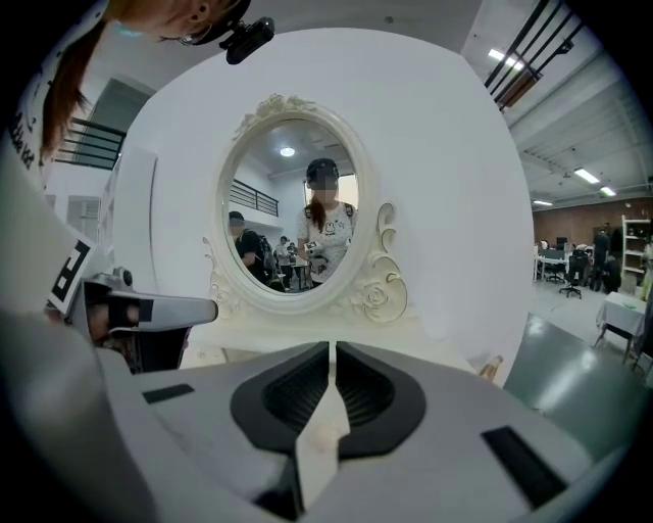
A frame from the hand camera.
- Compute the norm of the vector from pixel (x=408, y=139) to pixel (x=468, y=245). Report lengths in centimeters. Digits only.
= 33.1
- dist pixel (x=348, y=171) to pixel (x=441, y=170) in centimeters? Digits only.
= 25.4
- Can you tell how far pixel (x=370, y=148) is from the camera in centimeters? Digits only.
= 33.6
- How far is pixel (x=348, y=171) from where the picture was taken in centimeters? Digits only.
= 37.4
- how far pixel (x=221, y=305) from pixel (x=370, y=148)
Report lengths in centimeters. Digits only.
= 66.8
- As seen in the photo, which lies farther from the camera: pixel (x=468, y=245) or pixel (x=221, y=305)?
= pixel (x=221, y=305)
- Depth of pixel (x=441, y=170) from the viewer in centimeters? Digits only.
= 32.2
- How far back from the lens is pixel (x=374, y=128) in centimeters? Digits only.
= 32.8
